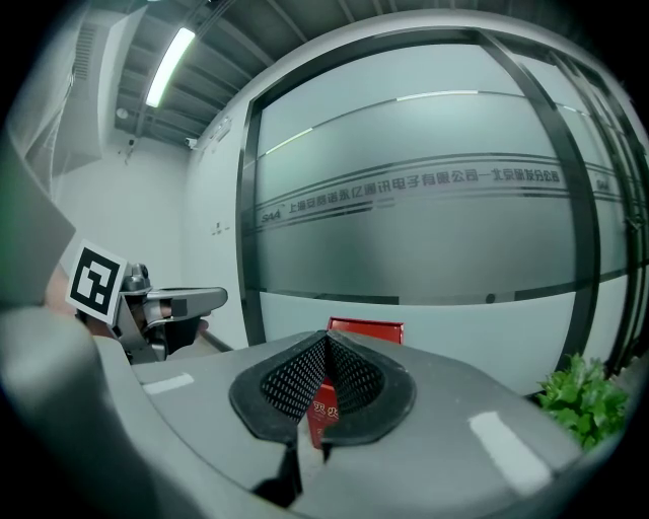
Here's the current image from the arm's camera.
1. Pick the nearer of the point at 364,329 and point 278,152.
the point at 364,329
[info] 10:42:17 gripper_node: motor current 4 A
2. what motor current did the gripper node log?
it logged a motor current of 4 A.
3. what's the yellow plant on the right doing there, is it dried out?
the plant on the right is actually leafy and green, and it doesn't look dried out.
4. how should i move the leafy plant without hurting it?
lift it from its base or container if it has one, rather than pulling on the leaves.
5. Tell me the distance between the camera and point 207,181.
about 1485 mm
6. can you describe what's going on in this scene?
a wide fisheye view shows a grey gripper with black textured fingers in front of something red. behind it is a big frosted glass wall with a band of lettering, with a leafy plant at the right. on the left there's another device with a black and white square marker, near a white wall and under a lit ceiling lamp.
